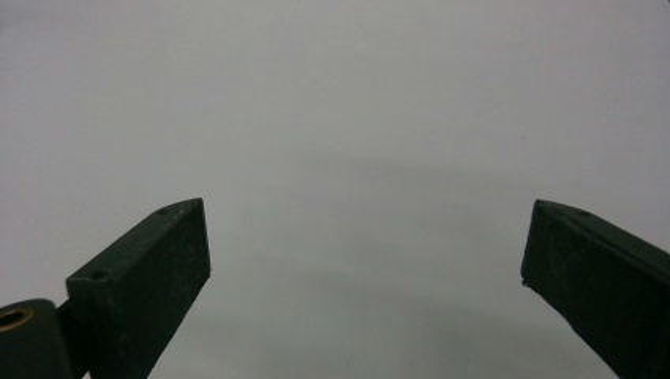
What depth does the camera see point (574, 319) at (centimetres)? Looks like 7.7 centimetres.
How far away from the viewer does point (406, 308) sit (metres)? Estimated at 0.124 metres.
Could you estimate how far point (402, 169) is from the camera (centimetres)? Somewhere near 16.7 centimetres.
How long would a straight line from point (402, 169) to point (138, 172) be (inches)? My estimate is 5.3 inches.
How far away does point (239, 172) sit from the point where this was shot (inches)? Somewhere near 6.8 inches.
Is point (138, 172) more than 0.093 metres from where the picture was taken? yes
